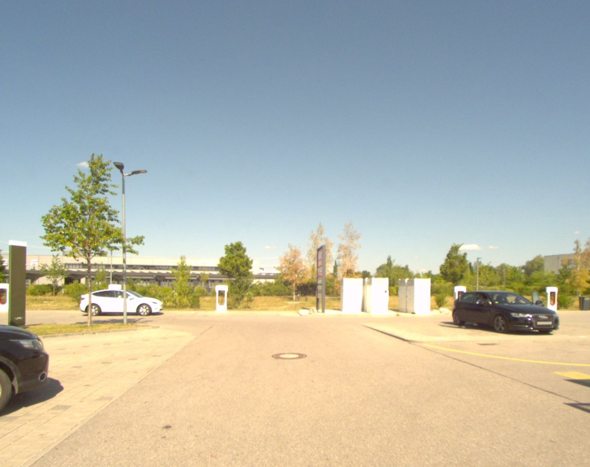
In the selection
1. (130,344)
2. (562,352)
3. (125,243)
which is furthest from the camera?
(125,243)

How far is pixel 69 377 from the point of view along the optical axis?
6.56m

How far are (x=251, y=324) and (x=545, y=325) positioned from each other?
11.2 meters

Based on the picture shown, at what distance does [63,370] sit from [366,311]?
19.6m

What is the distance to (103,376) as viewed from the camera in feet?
21.8

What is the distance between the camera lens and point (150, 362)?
808cm

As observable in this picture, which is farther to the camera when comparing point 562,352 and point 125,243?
point 125,243

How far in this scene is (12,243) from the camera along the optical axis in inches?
488

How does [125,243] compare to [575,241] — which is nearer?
[125,243]

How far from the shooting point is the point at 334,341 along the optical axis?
10487mm

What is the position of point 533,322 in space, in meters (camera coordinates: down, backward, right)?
(2.80, -11.25, 7.48)

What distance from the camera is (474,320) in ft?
42.4

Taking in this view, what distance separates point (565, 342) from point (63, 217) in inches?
628

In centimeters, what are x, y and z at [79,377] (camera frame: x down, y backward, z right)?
(274, -656, -413)

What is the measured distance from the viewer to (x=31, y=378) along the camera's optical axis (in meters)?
4.42

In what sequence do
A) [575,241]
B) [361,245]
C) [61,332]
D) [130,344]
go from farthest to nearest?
[575,241], [361,245], [61,332], [130,344]

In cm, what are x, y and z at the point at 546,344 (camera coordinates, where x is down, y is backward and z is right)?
(306, -978, 692)

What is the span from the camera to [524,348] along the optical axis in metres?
9.34

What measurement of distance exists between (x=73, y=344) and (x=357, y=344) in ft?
27.4

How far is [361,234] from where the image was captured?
42.9m

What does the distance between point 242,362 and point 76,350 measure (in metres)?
4.87

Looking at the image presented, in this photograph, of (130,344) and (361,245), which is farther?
(361,245)

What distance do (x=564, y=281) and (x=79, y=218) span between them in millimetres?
69269
